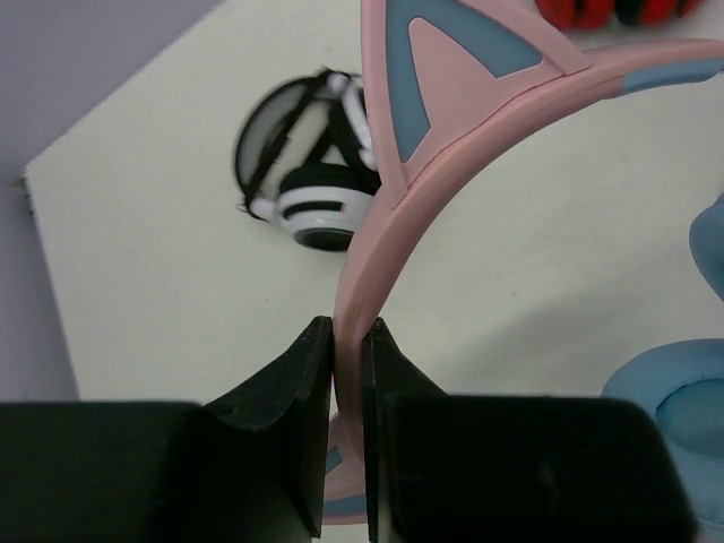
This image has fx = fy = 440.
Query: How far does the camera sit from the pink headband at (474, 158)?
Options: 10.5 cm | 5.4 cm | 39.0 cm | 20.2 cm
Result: 10.5 cm
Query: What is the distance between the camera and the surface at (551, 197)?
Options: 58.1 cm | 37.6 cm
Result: 37.6 cm
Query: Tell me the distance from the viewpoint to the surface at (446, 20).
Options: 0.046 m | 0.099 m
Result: 0.099 m
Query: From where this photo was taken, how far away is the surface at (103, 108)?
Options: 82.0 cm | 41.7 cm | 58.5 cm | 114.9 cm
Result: 58.5 cm
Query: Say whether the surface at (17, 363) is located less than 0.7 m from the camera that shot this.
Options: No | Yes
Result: Yes
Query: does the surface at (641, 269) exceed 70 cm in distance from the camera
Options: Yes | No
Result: No
